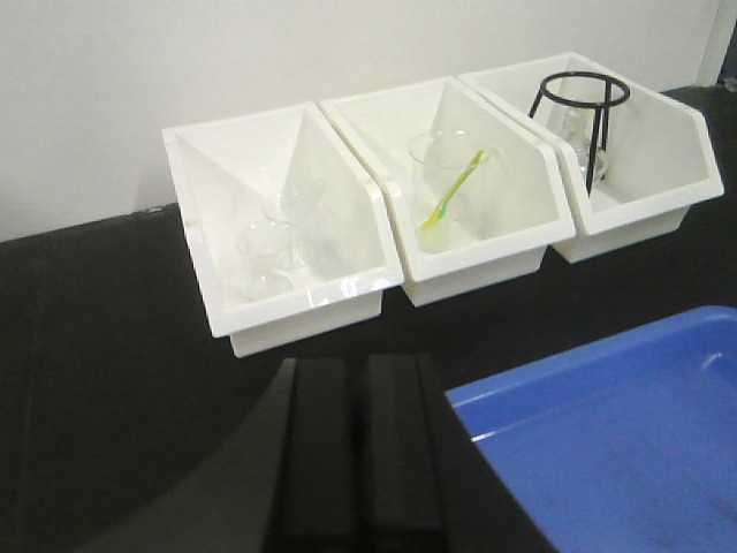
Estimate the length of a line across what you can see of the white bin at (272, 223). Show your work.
Physical span ≈ 15.3 cm
Opposite edges: (189, 246), (380, 194)
Span in pixels = √((380 − 189)² + (246 − 194)²) = 198 px
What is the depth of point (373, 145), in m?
0.63
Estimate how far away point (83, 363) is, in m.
0.48
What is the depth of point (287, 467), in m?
0.08
